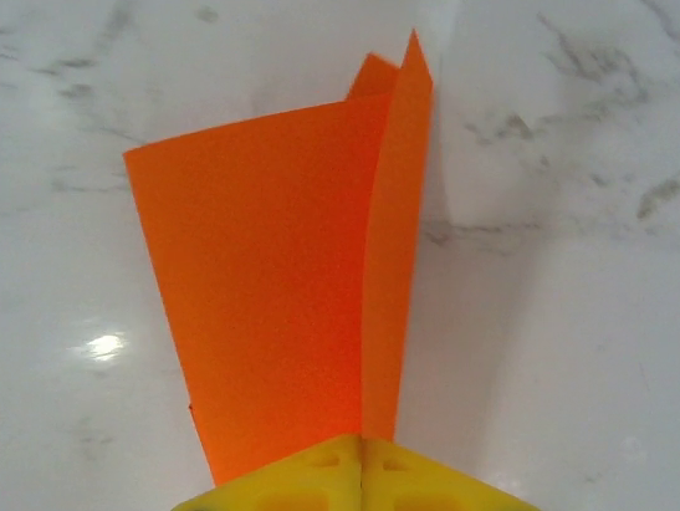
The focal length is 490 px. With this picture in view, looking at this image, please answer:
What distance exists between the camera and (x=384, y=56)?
0.128 metres

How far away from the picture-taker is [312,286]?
0.129 m

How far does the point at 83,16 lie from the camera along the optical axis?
0.130 meters

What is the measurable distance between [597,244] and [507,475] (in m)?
0.068

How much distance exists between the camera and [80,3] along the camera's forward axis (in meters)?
0.130

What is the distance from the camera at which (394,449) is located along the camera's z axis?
8.3cm

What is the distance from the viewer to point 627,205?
127 mm

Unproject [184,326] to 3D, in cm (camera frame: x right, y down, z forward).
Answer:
(-4.1, 1.9, 13.0)

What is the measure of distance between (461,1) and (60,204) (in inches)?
4.63

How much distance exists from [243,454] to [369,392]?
41mm

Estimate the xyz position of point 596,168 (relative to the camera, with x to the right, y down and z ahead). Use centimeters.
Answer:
(6.8, -2.3, 12.7)

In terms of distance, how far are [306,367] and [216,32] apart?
3.55 inches

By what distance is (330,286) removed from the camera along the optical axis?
0.424 feet

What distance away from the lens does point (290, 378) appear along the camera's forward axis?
0.429 feet

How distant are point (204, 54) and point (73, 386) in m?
0.096

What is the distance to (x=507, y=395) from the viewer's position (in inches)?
5.14

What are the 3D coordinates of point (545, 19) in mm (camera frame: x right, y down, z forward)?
(53, -61, 126)

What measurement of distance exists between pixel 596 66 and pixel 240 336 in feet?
0.384
